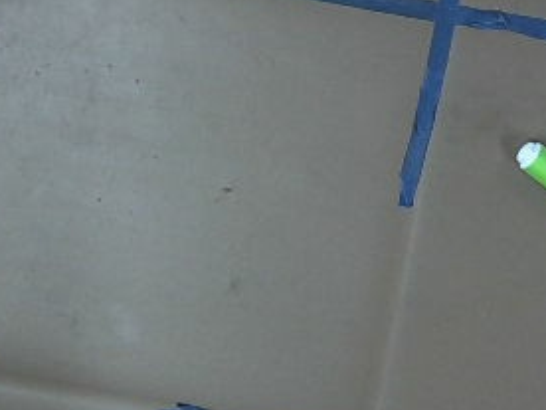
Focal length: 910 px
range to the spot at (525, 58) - 43.6 centimeters
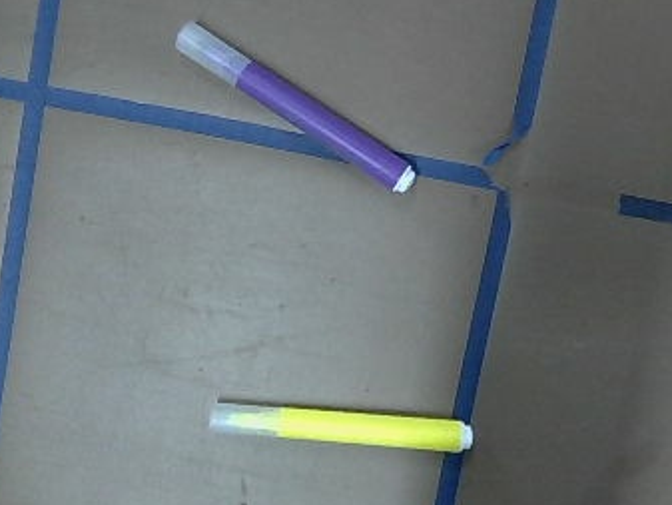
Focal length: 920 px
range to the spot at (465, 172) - 45.8 centimeters
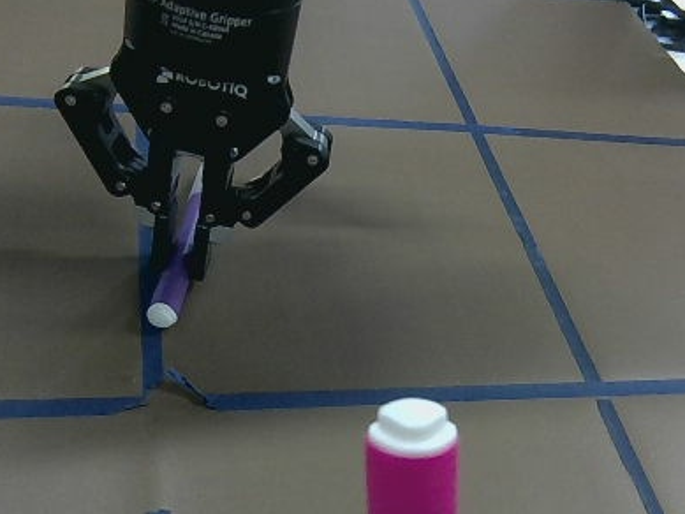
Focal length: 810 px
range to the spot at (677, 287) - 52.4 centimeters
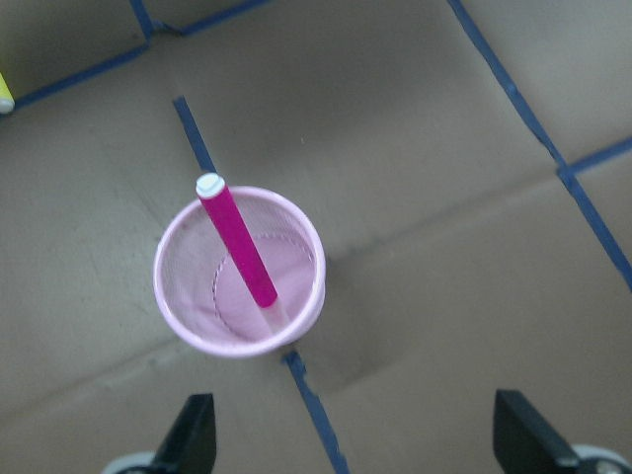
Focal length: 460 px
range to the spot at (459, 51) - 36.5 centimeters
